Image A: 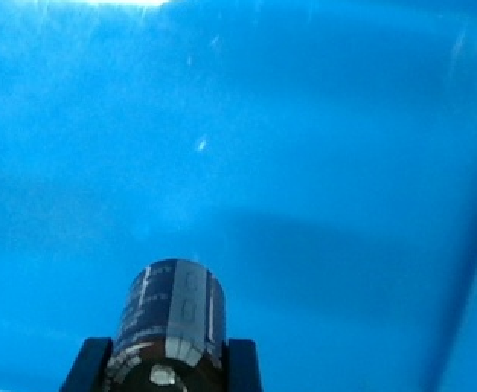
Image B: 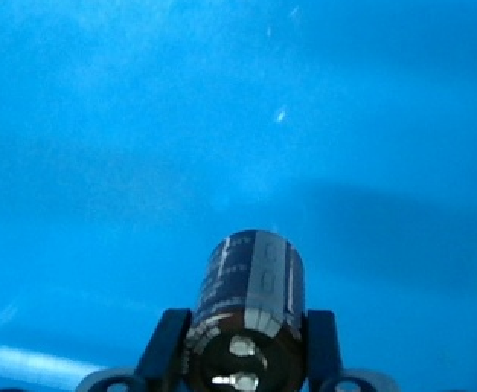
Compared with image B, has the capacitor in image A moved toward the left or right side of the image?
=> left
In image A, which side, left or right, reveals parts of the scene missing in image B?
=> right
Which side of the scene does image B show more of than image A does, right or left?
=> left
